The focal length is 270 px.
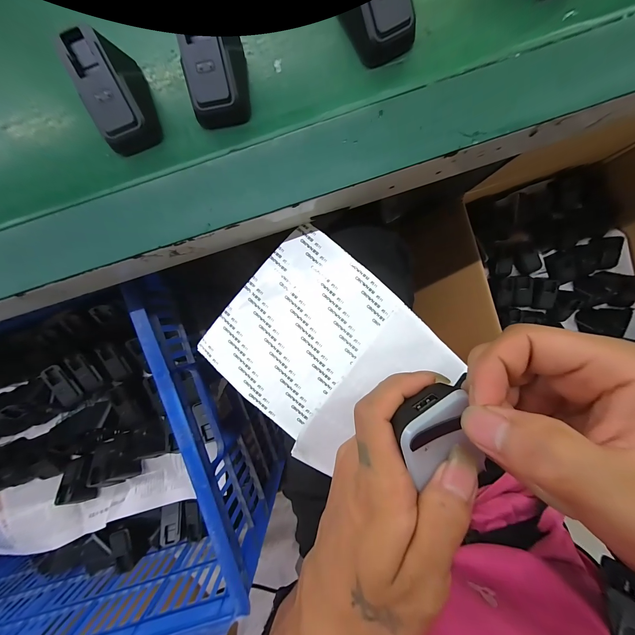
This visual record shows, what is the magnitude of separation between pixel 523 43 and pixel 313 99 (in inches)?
6.39

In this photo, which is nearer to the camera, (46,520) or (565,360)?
(565,360)

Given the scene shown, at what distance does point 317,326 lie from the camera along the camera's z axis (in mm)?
254

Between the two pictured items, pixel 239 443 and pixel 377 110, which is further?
pixel 239 443

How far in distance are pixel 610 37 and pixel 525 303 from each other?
1.599 ft

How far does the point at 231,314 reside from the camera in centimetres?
26.1

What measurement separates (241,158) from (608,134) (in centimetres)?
58.2

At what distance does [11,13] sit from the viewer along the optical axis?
1238 millimetres

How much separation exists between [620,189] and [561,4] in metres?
0.582

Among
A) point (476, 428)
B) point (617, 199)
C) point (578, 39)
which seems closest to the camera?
point (476, 428)

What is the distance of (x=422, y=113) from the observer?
0.203 meters

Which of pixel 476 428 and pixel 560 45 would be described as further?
pixel 560 45

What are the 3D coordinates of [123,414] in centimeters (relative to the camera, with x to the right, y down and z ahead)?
(-29.4, 14.8, 41.1)

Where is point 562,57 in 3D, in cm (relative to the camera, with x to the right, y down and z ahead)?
(18.1, -19.2, 20.0)

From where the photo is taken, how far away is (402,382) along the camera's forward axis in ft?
0.454

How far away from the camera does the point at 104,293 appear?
403mm

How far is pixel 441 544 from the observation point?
118 mm

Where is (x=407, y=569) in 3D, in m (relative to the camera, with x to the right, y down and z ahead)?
(0.040, 0.112, 0.120)

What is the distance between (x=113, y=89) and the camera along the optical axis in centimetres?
19.1

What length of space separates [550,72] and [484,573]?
0.405 m

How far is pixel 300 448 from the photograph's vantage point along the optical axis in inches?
9.42

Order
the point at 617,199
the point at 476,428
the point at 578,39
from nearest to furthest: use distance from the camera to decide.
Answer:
the point at 476,428
the point at 578,39
the point at 617,199

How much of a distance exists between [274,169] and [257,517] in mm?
481
